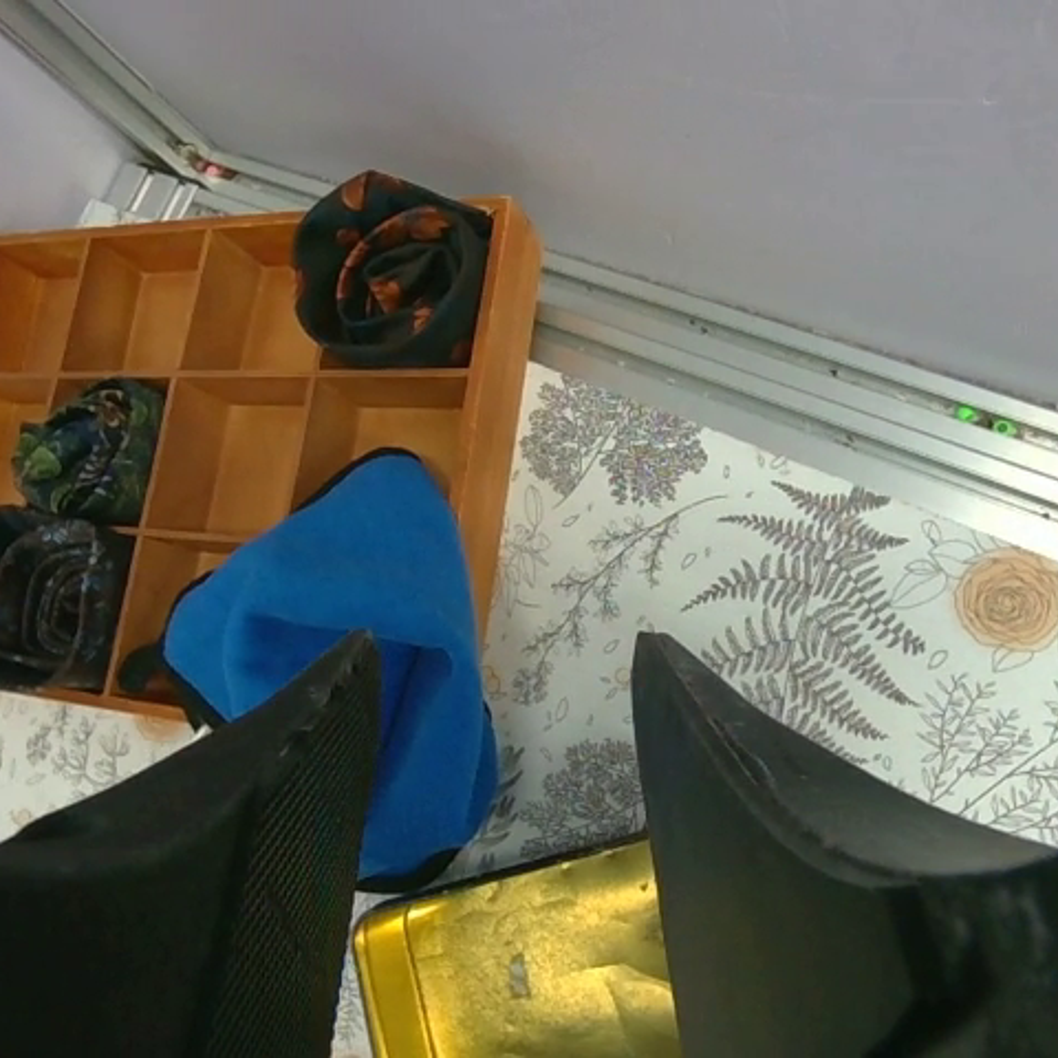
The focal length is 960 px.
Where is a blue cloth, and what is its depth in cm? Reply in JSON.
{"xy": [358, 563], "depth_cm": 36.3}
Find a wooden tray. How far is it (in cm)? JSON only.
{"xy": [144, 298], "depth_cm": 56.7}
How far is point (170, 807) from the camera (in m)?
0.080
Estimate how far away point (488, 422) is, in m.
0.438
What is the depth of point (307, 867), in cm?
9.5
